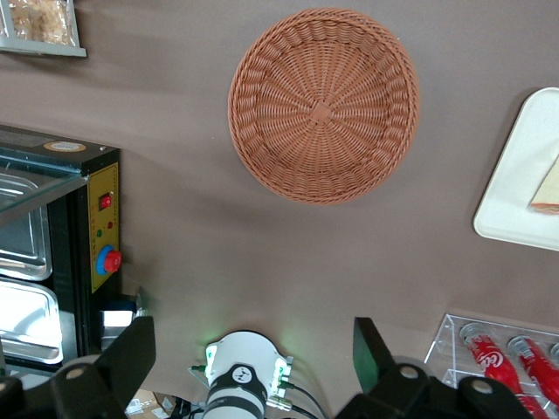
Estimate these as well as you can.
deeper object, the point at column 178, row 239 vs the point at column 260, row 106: The point at column 178, row 239.
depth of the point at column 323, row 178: 0.603 m.
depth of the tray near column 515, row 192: 0.598 m.
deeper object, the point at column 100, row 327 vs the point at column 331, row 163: The point at column 100, row 327.
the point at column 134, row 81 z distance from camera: 0.584 m.
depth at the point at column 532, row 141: 0.565 m.
